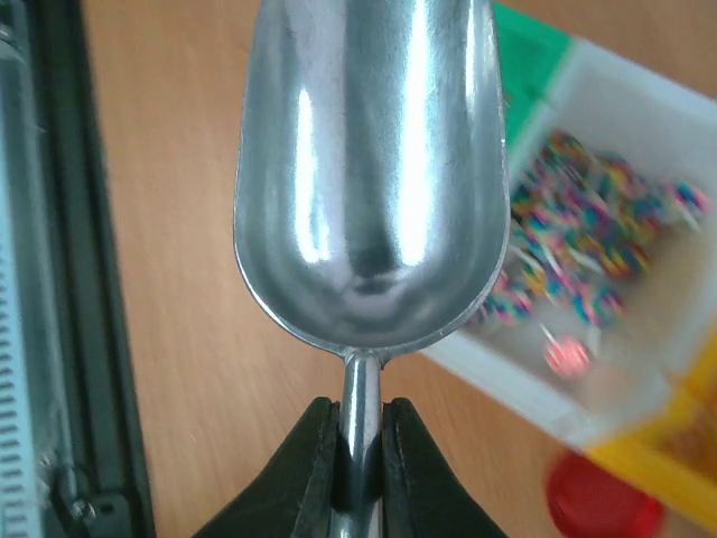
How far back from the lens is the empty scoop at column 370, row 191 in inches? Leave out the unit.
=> 4.1
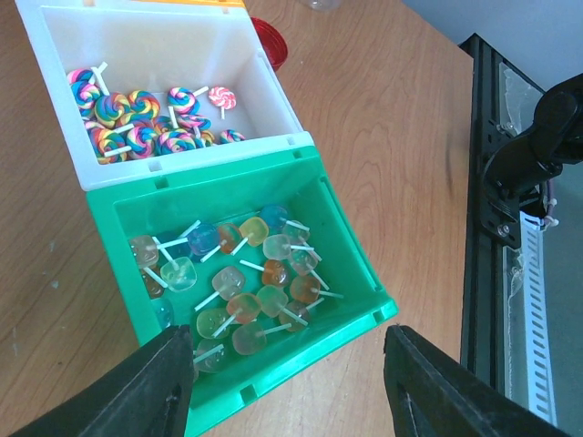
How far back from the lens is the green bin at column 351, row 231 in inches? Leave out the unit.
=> 10.6
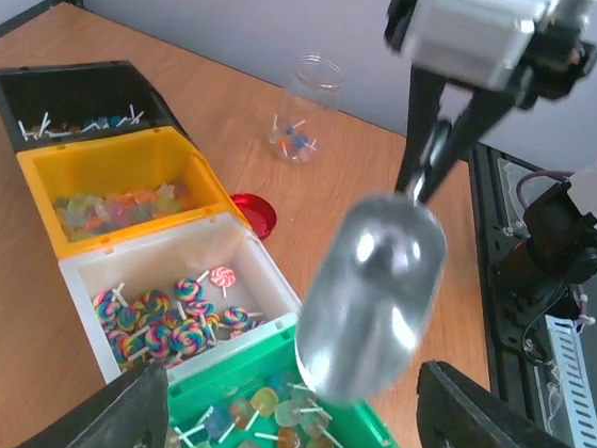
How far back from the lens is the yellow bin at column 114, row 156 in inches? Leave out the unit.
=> 15.8
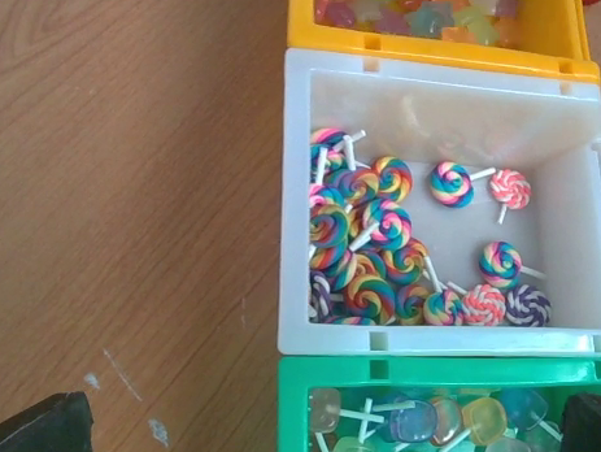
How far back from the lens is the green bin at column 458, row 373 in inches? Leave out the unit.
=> 7.1
